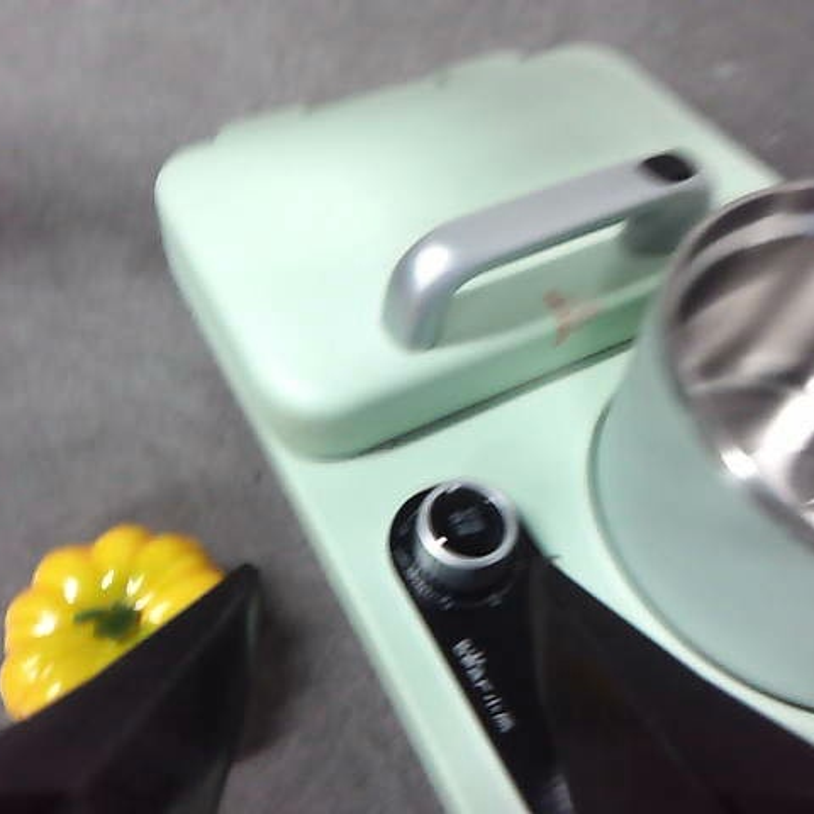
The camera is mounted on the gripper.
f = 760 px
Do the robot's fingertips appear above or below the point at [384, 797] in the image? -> above
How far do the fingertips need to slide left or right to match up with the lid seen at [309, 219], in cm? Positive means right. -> -3.5
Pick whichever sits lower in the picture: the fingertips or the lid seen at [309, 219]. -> the fingertips
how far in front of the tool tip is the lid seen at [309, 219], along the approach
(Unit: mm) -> 218
